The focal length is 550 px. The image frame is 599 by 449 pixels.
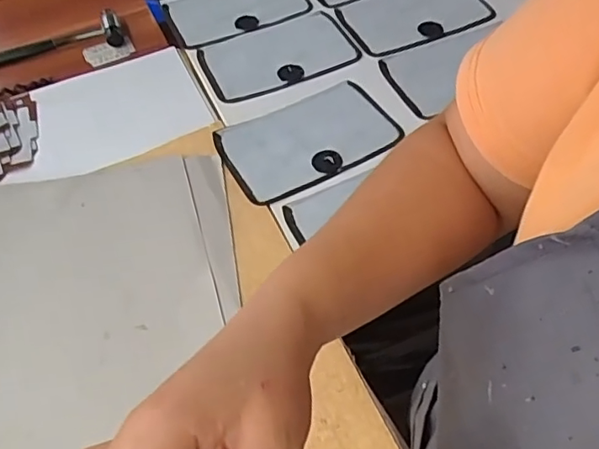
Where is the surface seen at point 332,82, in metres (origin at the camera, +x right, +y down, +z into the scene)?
(0.047, -0.200, 0.779)

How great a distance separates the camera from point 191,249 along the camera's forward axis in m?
0.64

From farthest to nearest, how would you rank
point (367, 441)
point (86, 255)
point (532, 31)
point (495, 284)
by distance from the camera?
point (86, 255) > point (367, 441) > point (532, 31) > point (495, 284)

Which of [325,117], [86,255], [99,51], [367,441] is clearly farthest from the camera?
[99,51]

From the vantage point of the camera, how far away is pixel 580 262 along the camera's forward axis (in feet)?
0.64

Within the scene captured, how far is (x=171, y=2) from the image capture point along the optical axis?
2.950ft

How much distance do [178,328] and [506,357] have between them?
0.43 m

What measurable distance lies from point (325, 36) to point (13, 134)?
0.46 m

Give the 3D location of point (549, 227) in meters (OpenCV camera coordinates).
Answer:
(0.105, 0.001, 0.231)

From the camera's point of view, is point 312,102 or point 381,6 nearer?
point 312,102

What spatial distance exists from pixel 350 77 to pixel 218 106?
0.19 meters

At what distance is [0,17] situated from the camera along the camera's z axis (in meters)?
0.98

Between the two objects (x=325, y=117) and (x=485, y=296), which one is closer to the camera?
(x=485, y=296)

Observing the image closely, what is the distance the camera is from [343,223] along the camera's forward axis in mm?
295

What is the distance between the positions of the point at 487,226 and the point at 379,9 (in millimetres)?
639

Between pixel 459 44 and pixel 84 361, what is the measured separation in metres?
0.66

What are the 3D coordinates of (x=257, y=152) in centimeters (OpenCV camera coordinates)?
(-5.4, -9.2, 70.6)

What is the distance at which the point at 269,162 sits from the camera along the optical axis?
0.70 meters

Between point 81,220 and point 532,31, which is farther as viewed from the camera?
point 81,220

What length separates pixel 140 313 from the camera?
59.0cm

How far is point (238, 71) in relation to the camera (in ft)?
2.58

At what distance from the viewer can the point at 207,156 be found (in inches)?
27.59

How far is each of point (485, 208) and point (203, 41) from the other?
62.7cm
